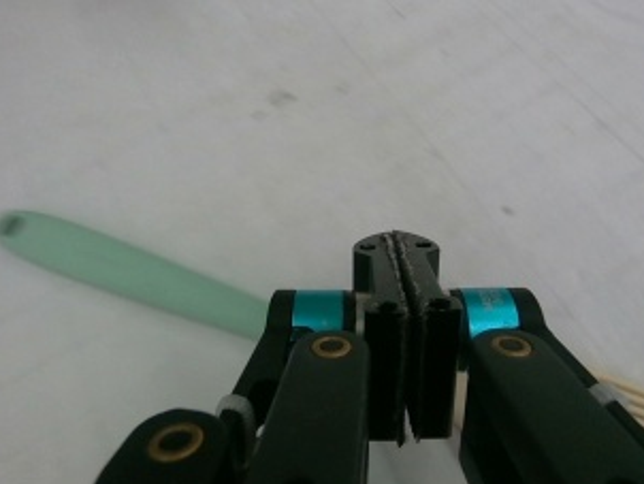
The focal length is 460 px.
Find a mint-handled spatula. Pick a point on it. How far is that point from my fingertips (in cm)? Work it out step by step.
Where the fingertips would meet: at (379, 290), depth ≈ 11.2 cm
Mint-handled spatula: at (62, 246), depth ≈ 14.2 cm
Forward = object depth − fingertip depth = 14.2 − 11.2 = 3.0 cm
Right of the fingertips ≈ -9.5 cm
Down from the fingertips ≈ -1.1 cm
Total distance = √(forward² + right² + down²) = √(3.0² + (-9.5)² + (-1.1)²) = 10.0 cm
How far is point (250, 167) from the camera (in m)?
0.147
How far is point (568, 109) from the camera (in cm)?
14.3
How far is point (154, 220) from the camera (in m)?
0.142
